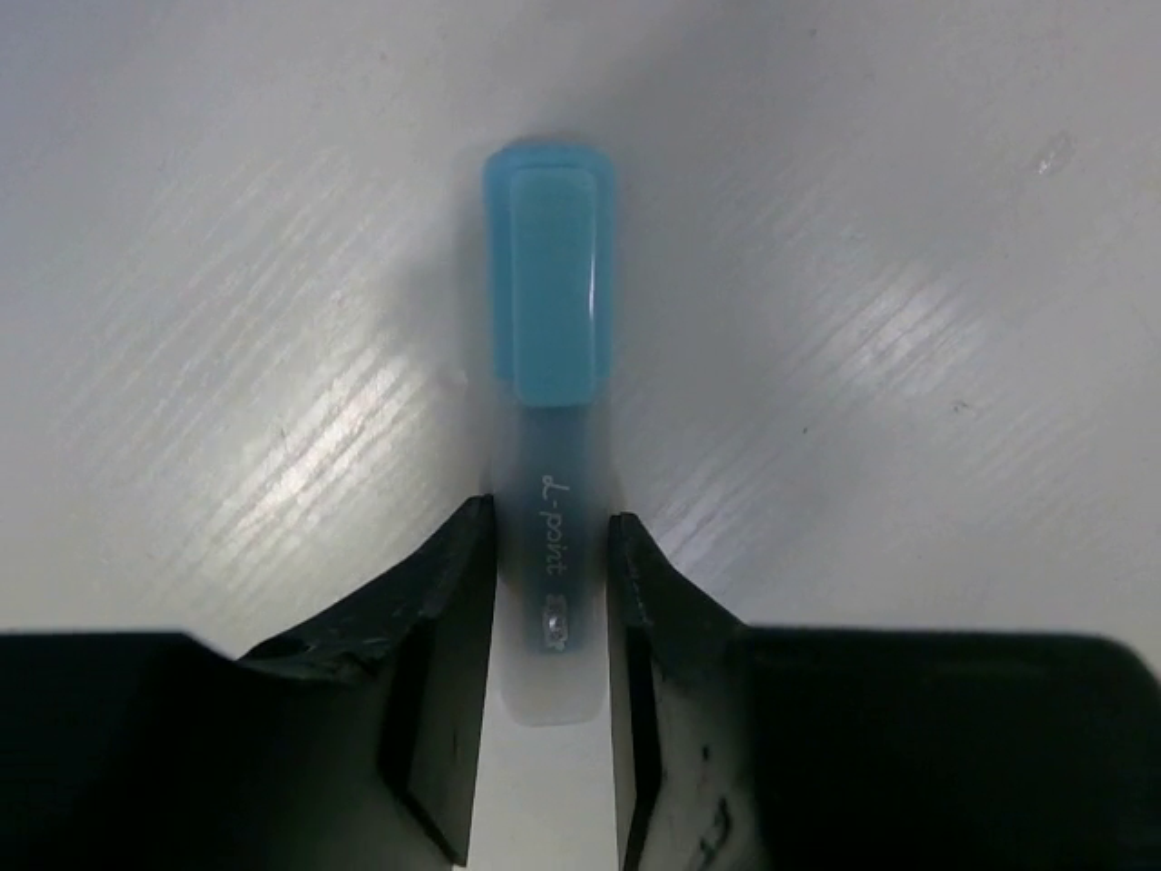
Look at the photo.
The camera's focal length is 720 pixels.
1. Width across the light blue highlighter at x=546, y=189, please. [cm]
approx. 2.2 centimeters
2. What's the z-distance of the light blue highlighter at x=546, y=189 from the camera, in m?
approx. 0.122 meters
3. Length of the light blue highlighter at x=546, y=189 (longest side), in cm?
approx. 11.6 centimeters
